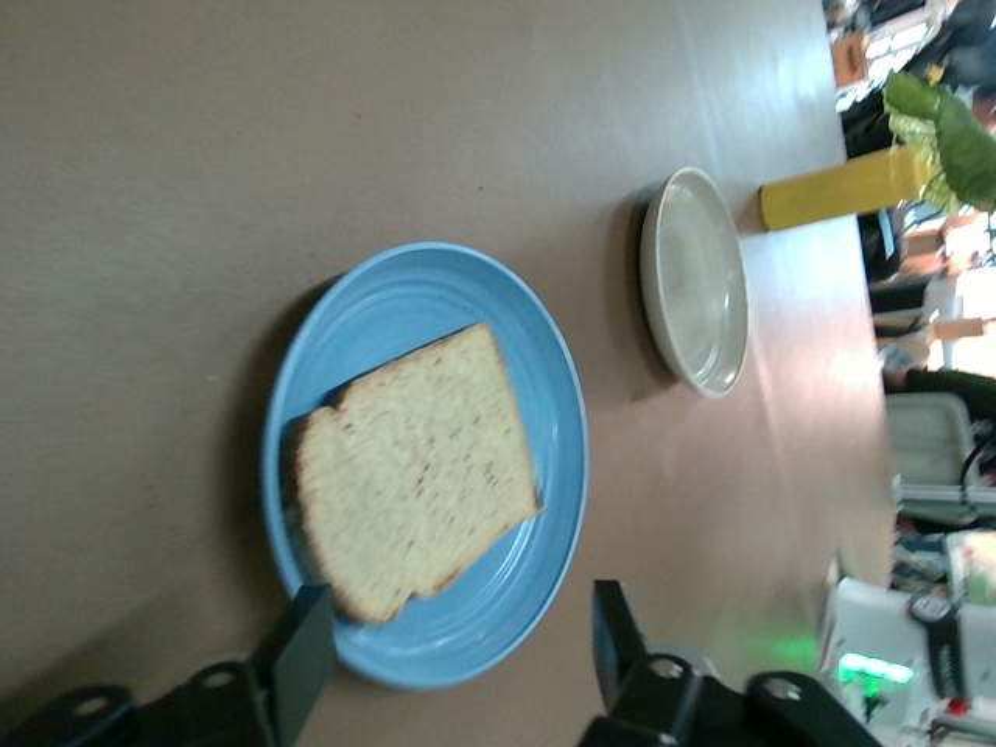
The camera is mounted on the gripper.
hand lined up w/ the toast at pixel (x=414, y=467) to within 1.5 cm? Answer yes or no.
=> no
